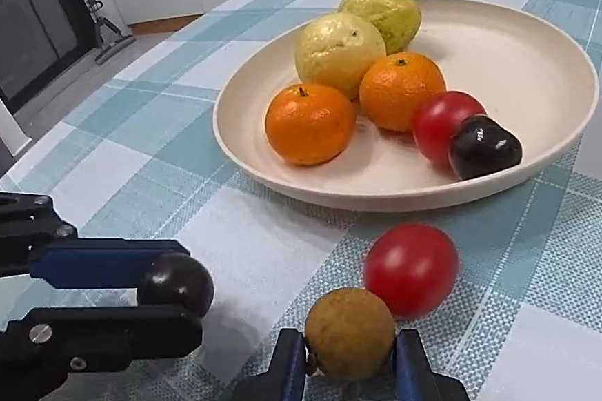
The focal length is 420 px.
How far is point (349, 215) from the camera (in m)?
0.177
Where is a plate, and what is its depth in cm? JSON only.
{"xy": [532, 77], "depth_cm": 20.5}
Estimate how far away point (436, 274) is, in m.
0.125
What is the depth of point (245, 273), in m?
0.169
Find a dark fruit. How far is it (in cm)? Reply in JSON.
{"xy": [483, 149], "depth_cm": 13.9}
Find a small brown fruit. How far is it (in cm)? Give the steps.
Position in the image: (348, 326)
Edges: (349, 288), (349, 379)
Apparent size = 379 - 288 = 91 px
Actual size ≈ 2.7 cm
Distance = focal length · actual size / apparent size = 420 · 2.7 / 91 = 12.5 cm
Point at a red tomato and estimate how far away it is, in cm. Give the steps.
Position in the image: (409, 270)
Edges: (382, 299), (445, 233)
Apparent size = √((445 - 382)² + (299 - 233)²) = 91 px
Actual size ≈ 2.8 cm
Distance = focal length · actual size / apparent size = 420 · 2.8 / 91 = 12.9 cm
